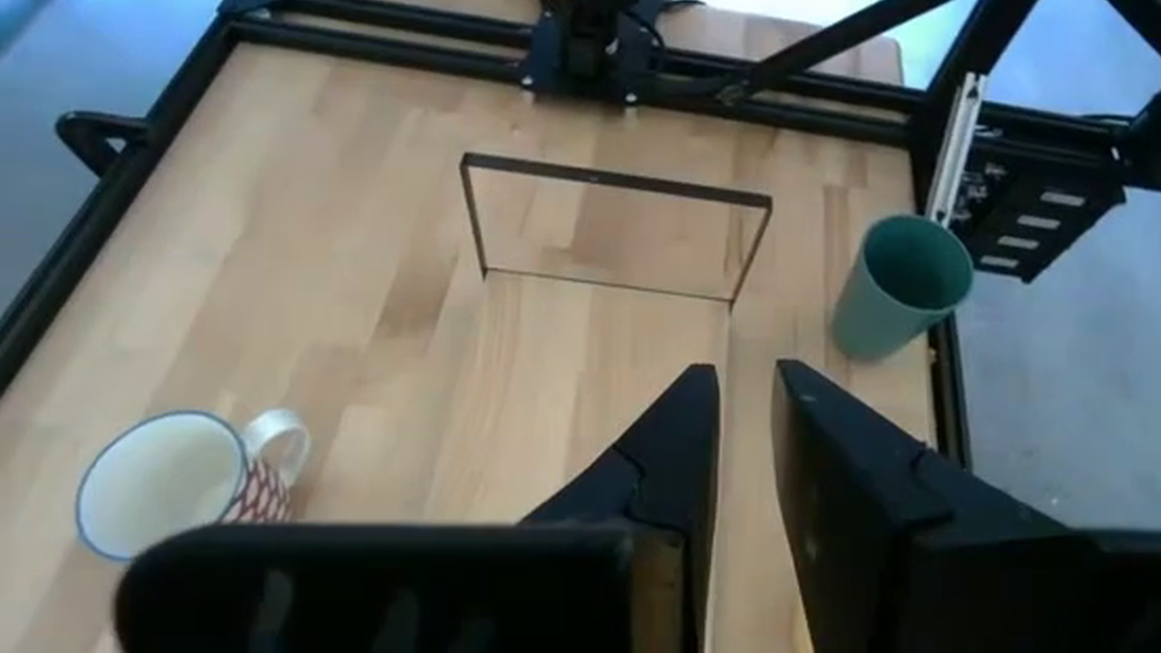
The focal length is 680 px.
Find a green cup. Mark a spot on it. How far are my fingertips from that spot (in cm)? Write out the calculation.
Where the fingertips would meet: pixel (733, 401), depth ≈ 11.0 cm
Green cup: pixel (908, 279), depth ≈ 55.5 cm
Forward = object depth - fingertip depth = 55.5 - 11.0 = 44.5 cm
Right of the fingertips ≈ 18.5 cm
Down from the fingertips ≈ -2.2 cm
Distance = sqrt(forward^2 + right^2 + down^2) = sqrt(44.5^2 + 18.5^2 + (-2.2)^2) = 48.2 cm
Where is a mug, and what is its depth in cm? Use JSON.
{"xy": [178, 476], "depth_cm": 40.3}
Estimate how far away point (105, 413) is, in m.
0.49
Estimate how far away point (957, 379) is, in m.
0.59
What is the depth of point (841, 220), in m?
0.67
